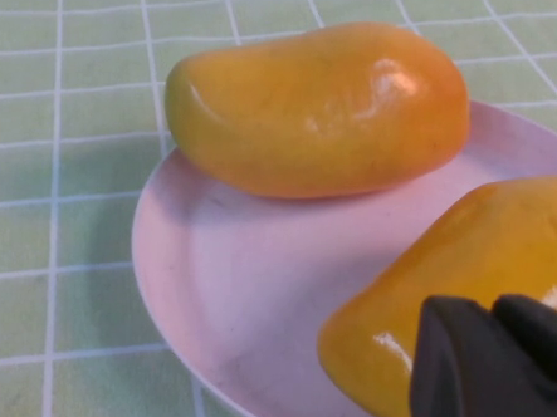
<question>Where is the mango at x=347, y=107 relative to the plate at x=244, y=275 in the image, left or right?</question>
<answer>right</answer>
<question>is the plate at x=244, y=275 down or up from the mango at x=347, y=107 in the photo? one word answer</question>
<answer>down</answer>
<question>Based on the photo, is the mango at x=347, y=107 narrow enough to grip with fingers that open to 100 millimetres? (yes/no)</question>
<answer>Yes.</answer>
